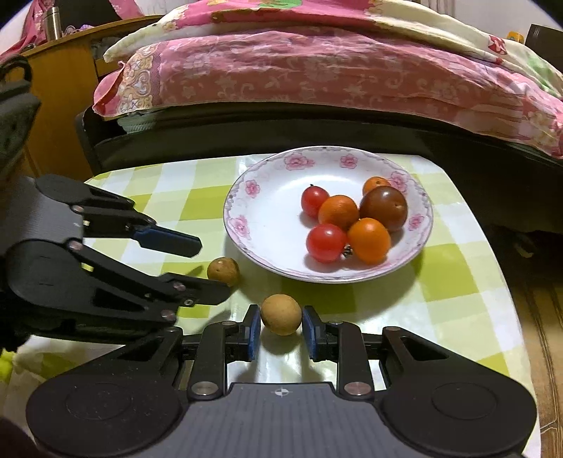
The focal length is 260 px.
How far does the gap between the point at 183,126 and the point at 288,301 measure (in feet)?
1.01

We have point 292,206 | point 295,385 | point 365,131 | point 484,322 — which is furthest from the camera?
point 365,131

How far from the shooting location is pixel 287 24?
0.25 m

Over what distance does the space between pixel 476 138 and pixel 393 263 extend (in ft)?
0.90

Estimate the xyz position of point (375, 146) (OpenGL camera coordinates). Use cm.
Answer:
(11.8, 13.2, -30.7)

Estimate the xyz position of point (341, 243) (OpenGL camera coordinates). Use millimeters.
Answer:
(41, 4, -186)

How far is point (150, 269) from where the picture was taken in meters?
0.22

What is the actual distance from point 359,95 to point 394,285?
235mm

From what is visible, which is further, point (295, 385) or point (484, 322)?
point (484, 322)

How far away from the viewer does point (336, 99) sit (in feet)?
0.93

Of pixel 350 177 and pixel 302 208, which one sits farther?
pixel 350 177

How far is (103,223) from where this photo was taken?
140 mm

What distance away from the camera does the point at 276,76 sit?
27.0 cm

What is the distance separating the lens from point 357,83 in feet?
0.87

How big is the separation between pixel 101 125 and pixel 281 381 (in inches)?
18.69

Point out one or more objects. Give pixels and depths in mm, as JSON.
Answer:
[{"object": "pale brown fruit", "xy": [281, 314], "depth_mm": 132}]

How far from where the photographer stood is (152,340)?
0.08m

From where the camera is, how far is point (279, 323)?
132 mm
